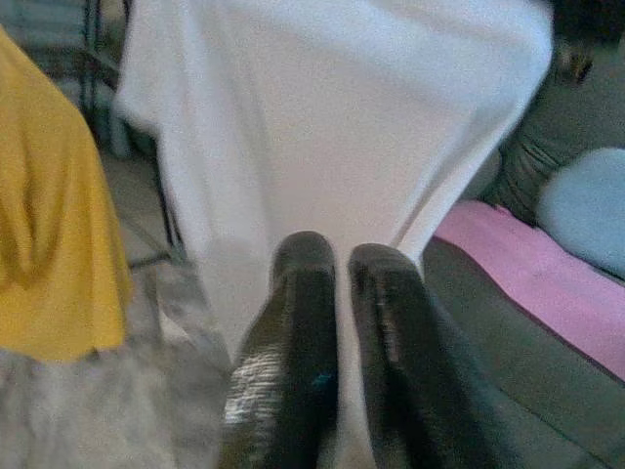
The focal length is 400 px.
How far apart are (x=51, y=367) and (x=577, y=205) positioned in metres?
1.265

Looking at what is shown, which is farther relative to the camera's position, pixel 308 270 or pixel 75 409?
pixel 75 409

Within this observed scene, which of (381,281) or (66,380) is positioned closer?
(381,281)

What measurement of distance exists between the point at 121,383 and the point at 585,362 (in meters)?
0.922

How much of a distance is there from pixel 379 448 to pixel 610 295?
0.965 meters

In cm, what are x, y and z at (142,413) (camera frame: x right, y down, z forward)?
(-36.3, 37.7, 82.8)

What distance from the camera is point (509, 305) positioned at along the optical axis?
29.22 inches

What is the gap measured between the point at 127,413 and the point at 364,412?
3.017 feet

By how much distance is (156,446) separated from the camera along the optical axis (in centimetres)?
78.2

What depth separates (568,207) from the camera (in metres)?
0.951

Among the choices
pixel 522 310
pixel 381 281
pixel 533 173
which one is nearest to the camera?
pixel 381 281

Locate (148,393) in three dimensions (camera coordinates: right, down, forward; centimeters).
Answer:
(-36.3, 34.8, 86.5)

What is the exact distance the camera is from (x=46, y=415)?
794 millimetres

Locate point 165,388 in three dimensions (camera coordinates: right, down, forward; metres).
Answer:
(-0.333, 0.343, 0.880)

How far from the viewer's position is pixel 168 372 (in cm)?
91.1

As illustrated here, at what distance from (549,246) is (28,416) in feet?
3.856

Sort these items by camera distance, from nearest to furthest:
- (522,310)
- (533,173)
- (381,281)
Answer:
(381,281)
(522,310)
(533,173)

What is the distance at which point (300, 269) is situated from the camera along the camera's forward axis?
0.074 m

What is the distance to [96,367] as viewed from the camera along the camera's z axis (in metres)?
0.892

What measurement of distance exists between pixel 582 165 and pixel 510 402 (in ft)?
1.929

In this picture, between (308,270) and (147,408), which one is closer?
(308,270)

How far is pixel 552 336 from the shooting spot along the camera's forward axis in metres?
0.708

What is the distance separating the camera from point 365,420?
70mm
